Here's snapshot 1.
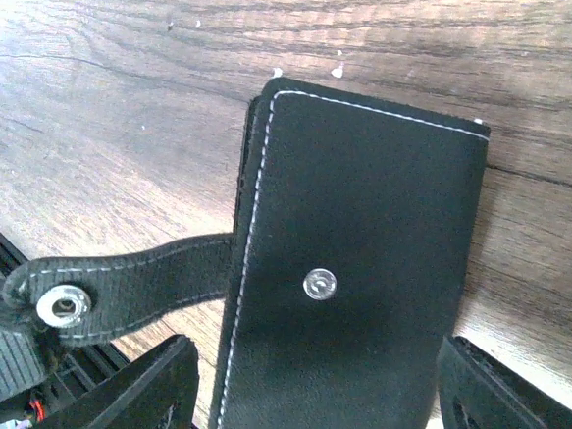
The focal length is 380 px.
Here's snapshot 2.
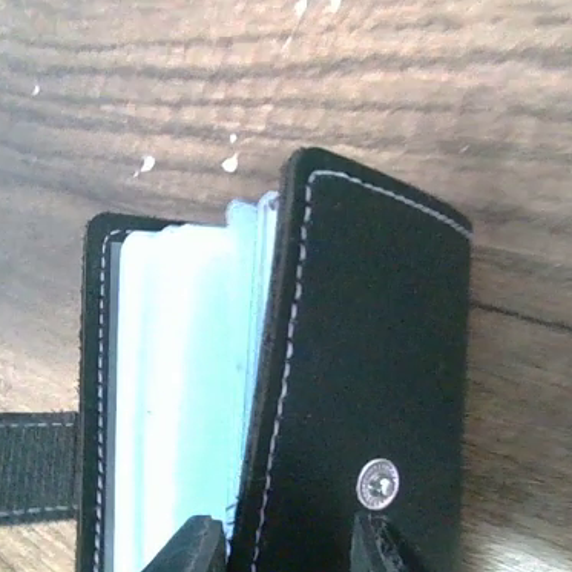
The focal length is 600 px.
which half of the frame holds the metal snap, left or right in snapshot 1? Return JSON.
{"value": "left"}
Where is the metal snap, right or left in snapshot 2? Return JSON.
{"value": "right"}
